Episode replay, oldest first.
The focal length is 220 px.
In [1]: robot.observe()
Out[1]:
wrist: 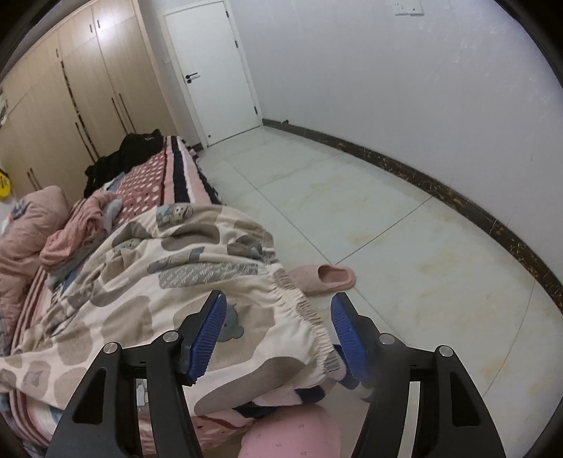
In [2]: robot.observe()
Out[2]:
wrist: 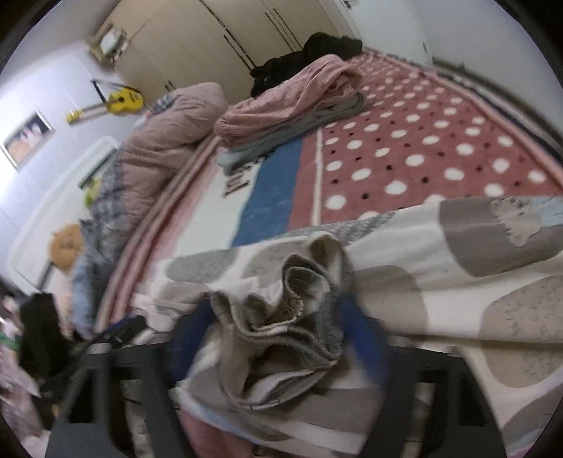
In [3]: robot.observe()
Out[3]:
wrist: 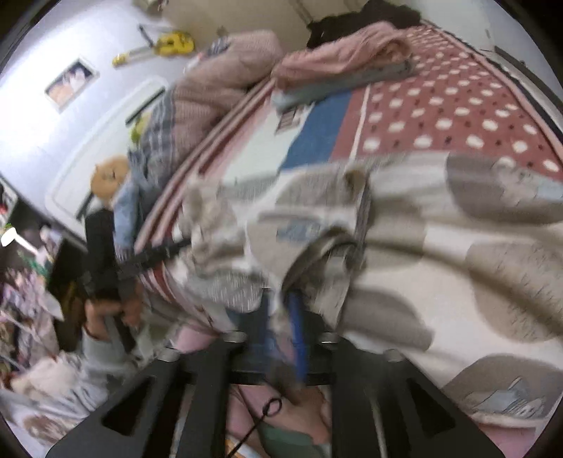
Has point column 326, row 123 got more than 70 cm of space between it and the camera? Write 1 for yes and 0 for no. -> 0
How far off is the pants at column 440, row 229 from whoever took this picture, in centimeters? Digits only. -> 11
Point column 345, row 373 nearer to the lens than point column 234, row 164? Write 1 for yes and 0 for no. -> 1
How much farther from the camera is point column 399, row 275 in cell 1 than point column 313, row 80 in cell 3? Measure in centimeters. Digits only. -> 42
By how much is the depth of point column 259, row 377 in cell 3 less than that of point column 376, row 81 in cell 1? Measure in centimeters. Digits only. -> 87
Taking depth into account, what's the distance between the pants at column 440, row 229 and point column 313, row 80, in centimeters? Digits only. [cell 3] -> 36
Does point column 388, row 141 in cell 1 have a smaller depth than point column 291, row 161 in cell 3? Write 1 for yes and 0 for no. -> 0
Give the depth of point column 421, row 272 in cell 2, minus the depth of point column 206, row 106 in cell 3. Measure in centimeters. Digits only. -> -61
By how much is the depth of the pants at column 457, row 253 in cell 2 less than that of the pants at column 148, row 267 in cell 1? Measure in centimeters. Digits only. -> 16
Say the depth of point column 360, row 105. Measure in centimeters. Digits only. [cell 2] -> 28
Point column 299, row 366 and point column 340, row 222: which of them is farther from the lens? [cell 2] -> point column 340, row 222
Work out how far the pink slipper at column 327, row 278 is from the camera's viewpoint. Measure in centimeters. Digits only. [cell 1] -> 78
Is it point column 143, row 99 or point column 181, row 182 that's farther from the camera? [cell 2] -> point column 143, row 99
